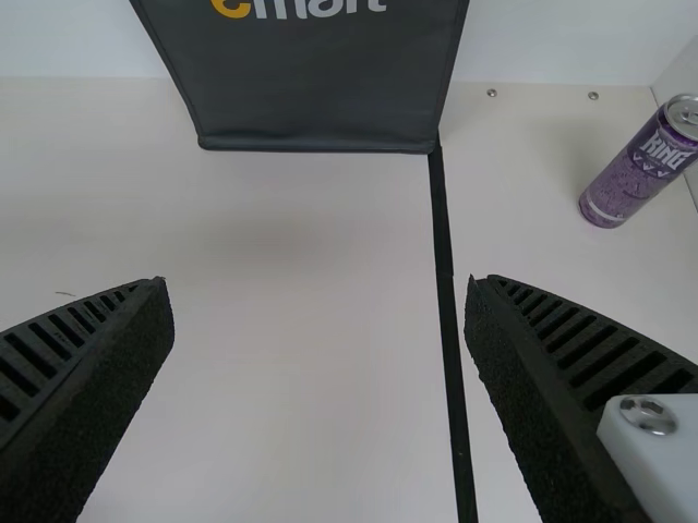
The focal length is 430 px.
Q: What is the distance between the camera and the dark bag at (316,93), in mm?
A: 463 mm
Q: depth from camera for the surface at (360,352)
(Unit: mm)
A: 437 mm
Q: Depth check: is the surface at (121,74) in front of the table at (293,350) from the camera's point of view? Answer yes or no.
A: no
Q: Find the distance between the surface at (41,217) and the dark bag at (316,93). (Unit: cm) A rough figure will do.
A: 35 cm
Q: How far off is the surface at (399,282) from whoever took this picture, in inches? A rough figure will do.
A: 18 in
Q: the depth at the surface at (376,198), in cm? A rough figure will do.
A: 51 cm
